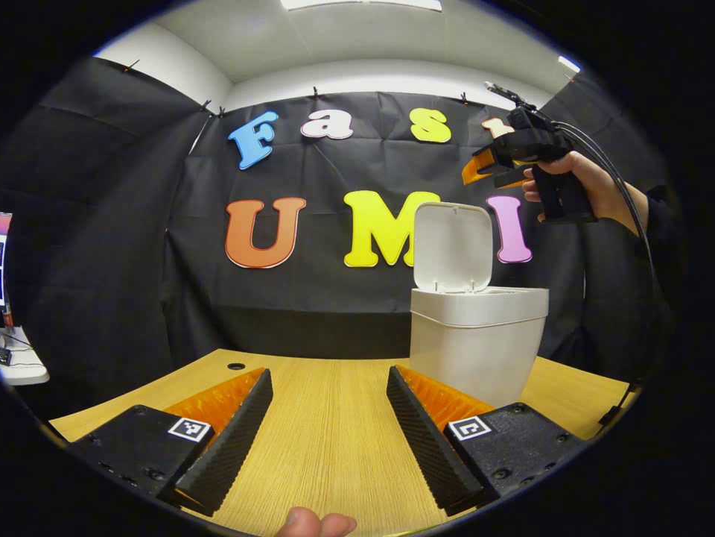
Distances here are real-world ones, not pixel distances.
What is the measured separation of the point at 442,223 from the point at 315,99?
992 millimetres

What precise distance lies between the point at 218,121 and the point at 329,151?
64.9 cm

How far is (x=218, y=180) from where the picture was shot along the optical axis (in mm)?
785

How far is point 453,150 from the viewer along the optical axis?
85.2 cm

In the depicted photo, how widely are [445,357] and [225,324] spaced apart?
0.70 metres

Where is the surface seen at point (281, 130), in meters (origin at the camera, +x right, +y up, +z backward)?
(-0.309, 0.689, -0.835)

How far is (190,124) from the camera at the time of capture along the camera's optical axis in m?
0.71

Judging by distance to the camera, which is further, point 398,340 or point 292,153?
point 292,153

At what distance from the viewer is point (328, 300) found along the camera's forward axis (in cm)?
73.0

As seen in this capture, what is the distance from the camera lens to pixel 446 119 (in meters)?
0.87

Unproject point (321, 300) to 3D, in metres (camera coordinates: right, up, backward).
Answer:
(-0.112, -0.115, -0.729)

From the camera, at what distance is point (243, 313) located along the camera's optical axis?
692 millimetres

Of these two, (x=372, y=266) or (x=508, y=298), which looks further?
(x=372, y=266)

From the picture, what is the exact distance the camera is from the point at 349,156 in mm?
826

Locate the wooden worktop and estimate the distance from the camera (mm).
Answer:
(328,440), 286 mm

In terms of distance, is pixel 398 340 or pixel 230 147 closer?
pixel 398 340

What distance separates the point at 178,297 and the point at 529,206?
1.44m

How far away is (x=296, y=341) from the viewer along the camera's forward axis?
0.69 metres
